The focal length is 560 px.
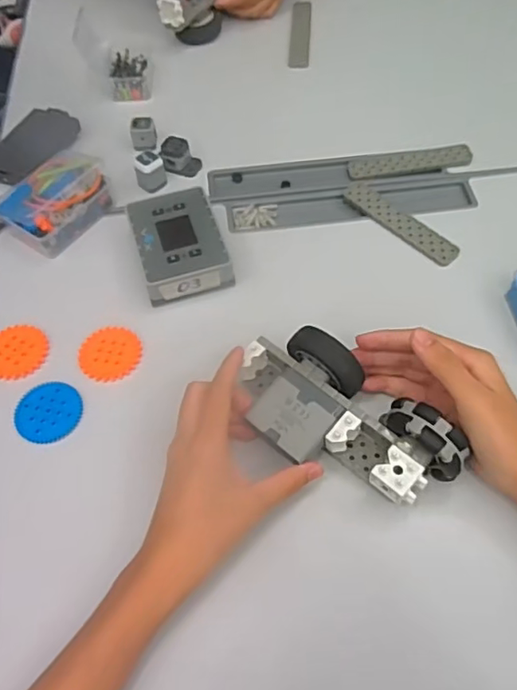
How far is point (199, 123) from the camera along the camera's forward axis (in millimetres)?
629

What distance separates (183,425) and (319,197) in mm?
291

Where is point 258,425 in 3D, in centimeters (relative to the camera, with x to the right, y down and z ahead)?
(0.0, 5.6, 39.5)

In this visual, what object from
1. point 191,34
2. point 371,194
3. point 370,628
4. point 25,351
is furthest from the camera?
point 191,34

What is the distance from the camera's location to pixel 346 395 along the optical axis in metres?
0.40

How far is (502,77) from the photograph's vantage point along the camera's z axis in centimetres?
66.5

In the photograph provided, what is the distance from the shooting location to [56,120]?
0.60 m

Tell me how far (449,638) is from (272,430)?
18.1 cm

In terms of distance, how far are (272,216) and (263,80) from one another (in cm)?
22.7

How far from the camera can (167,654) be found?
34.8 cm

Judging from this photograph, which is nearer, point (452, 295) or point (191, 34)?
point (452, 295)

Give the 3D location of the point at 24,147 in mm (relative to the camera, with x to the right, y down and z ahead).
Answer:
(-244, -206, 586)

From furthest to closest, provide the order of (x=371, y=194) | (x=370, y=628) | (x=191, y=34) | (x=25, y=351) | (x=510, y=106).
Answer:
(x=191, y=34) > (x=510, y=106) > (x=371, y=194) > (x=25, y=351) > (x=370, y=628)

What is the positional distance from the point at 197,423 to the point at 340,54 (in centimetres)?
54.5

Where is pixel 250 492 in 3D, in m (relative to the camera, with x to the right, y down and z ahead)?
(-0.005, 0.095, 0.361)

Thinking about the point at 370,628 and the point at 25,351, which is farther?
the point at 25,351

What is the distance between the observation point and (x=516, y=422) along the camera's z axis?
0.36 m

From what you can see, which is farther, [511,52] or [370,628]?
[511,52]

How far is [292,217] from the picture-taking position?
21.55 inches

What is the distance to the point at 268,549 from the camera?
1.270 feet

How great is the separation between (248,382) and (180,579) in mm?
157

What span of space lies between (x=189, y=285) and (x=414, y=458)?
23.2cm

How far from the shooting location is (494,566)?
1.229 ft
